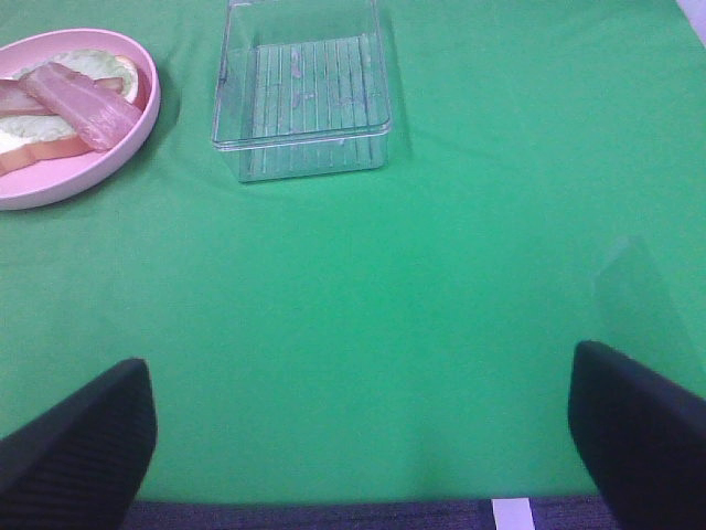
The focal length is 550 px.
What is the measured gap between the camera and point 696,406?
8.9cm

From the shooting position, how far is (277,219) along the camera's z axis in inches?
16.14

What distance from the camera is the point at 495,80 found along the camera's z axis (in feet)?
1.554

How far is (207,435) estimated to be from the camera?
32.6 centimetres

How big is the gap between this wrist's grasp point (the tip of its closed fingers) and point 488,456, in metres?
0.216

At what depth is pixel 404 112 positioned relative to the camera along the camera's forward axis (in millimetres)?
462

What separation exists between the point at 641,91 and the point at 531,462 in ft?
1.034

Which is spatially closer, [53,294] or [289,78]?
[53,294]

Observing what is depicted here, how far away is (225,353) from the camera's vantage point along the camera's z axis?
35.3cm

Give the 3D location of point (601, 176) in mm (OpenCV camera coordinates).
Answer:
(181, -50, 405)

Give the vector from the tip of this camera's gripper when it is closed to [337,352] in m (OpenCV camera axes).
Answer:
(-0.011, 0.036, 0.226)

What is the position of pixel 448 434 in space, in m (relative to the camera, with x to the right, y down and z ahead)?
(0.054, 0.107, 0.313)

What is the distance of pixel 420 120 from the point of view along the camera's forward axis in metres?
0.455

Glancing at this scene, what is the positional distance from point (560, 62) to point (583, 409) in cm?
43.1

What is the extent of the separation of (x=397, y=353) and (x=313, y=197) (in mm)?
141

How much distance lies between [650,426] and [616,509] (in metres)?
0.023

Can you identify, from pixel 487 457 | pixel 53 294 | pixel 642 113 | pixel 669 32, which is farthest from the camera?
pixel 669 32

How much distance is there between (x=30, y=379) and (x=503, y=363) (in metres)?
0.298

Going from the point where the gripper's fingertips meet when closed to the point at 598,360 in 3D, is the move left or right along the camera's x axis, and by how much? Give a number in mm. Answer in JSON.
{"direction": "right", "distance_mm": 47}

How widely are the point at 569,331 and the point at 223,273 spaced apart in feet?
0.758

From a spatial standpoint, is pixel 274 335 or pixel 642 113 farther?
pixel 642 113

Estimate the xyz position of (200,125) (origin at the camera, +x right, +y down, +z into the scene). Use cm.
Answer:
(-13.1, -10.2, 47.4)

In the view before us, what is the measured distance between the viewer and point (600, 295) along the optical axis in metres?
0.351

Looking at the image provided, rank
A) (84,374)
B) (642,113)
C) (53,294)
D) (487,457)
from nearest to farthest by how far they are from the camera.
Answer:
1. (487,457)
2. (84,374)
3. (53,294)
4. (642,113)

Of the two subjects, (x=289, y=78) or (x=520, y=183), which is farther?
(x=289, y=78)

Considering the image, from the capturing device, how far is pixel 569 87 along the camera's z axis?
0.460 metres

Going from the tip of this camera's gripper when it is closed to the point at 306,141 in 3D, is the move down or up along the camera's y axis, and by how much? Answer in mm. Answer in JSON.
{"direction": "up", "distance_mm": 105}
